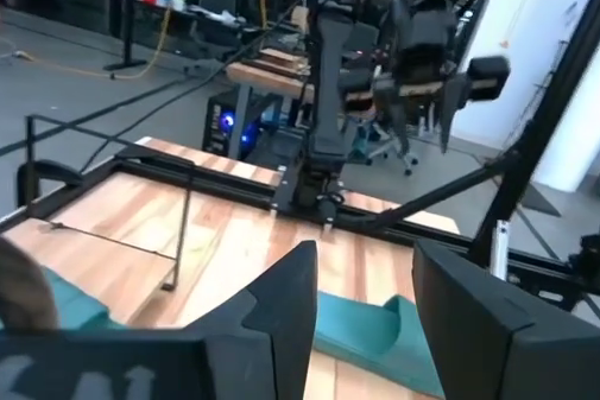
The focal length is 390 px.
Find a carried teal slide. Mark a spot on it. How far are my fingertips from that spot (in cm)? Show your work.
Where the fingertips would meet: at (369, 257), depth ≈ 11.0 cm
Carried teal slide: at (371, 335), depth ≈ 48.4 cm
Ahead = object depth - fingertip depth = 48.4 - 11.0 = 37.4 cm
Right of the fingertips ≈ 3.7 cm
Down from the fingertips ≈ 16.4 cm
Distance = √(ahead² + right² + down²) = √(37.4² + 3.7² + 16.4²) = 41.0 cm
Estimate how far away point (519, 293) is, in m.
0.07
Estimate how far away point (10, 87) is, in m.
3.02
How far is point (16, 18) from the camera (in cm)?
457.0
